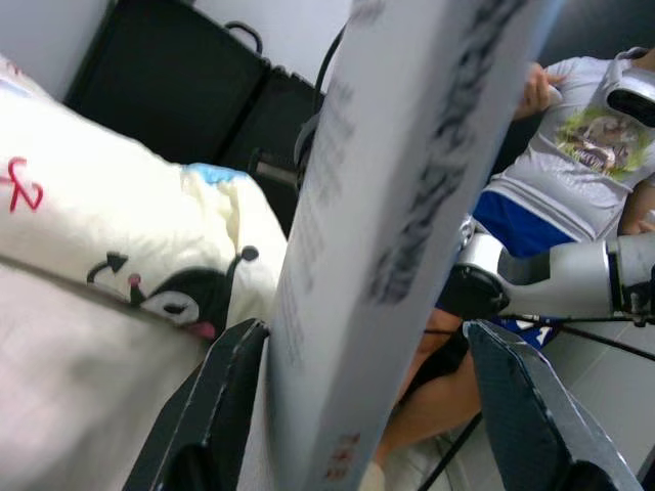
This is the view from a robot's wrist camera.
Q: Report the depth value at the seated person at (574, 153). A rough figure will do. Reply in plain English.
A: Seen from the camera, the seated person at (574, 153) lies at a depth of 97 cm.
Q: Depth of the spot at (245, 210) from the viewer? A rough figure will do. Reply in plain English.
A: The spot at (245, 210) has a depth from the camera of 50 cm.
Q: Given the spot at (36, 323) and the spot at (248, 382), return the one farther from the camera. Reply in plain English.
A: Depth comparison of the spot at (36, 323) and the spot at (248, 382): the farther is the spot at (36, 323).
Q: Of the spot at (572, 218) and the spot at (306, 340), which is a longer way from the camera? Reply in plain English.
A: Checking the spot at (572, 218) against the spot at (306, 340), the farther from the camera turns out to be the spot at (572, 218).
Q: what is distance of the spot at (311, 346) to the camera
A rough figure will do. Reply in plain English.
A: Looking through the camera, the spot at (311, 346) is about 7 cm away.
